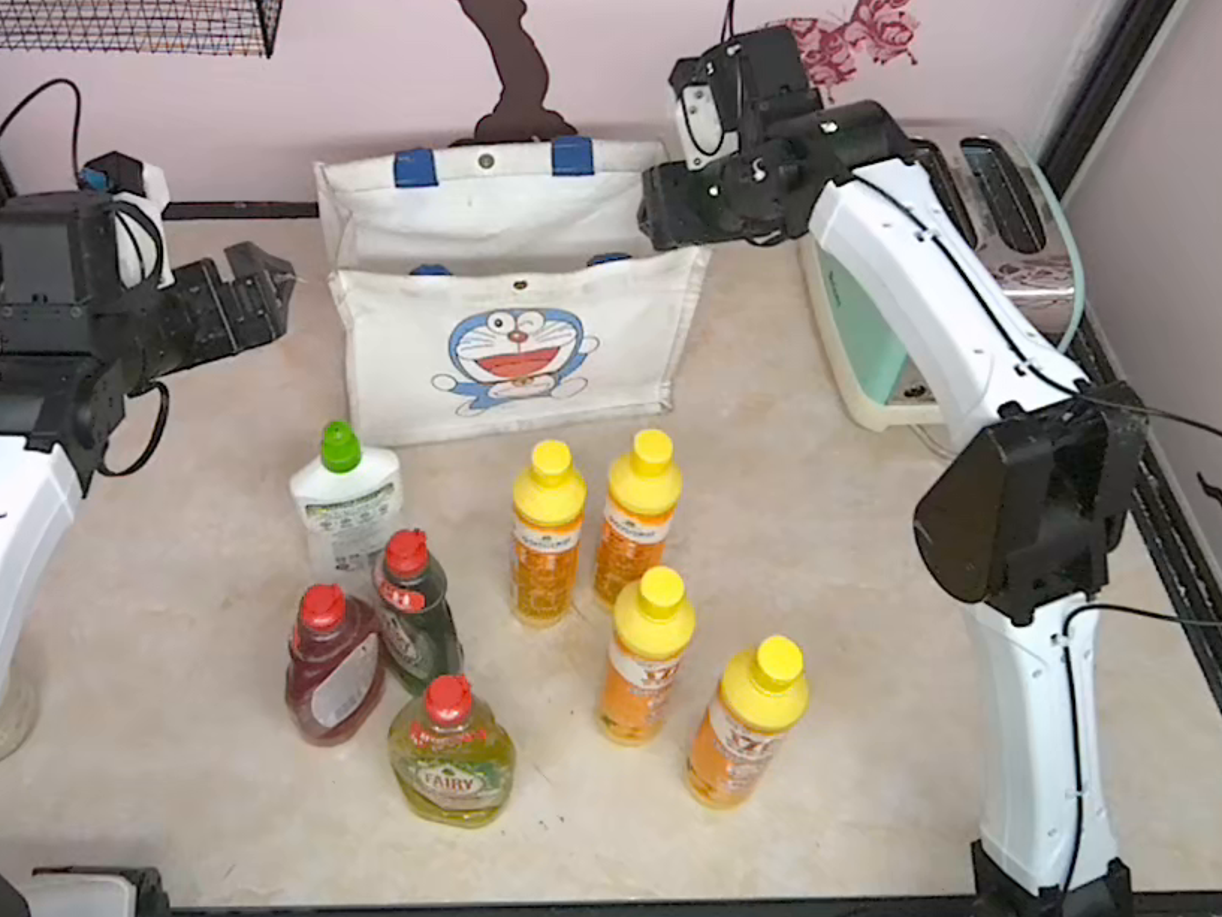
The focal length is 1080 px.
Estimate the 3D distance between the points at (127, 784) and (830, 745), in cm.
55.5
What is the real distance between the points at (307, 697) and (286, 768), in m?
0.12
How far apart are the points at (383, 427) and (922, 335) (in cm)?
55.7
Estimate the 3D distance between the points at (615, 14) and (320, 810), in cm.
78.3
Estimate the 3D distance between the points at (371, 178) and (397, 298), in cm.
13.7
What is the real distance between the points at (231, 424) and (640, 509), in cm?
45.8
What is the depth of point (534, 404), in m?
1.04
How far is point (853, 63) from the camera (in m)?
1.17
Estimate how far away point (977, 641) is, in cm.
62.6
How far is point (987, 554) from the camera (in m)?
0.57
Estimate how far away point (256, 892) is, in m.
0.79
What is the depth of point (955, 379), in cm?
59.3
